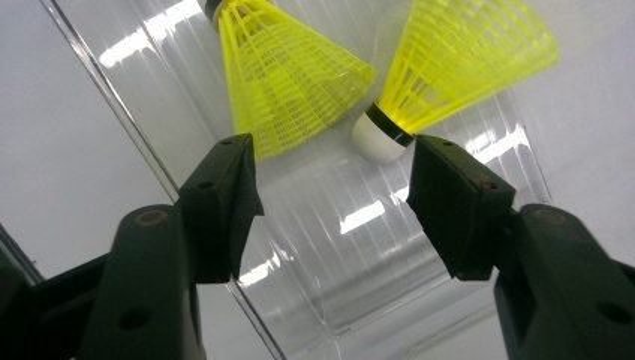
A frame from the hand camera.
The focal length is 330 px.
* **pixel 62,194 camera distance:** 16.4 centimeters.
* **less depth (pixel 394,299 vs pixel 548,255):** Pixel 548,255.
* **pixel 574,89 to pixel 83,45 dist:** 25.7 centimeters.
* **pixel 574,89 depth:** 18.1 centimeters.
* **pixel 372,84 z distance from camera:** 16.6 centimeters.
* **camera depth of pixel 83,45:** 15.3 centimeters.
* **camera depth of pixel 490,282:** 19.8 centimeters.
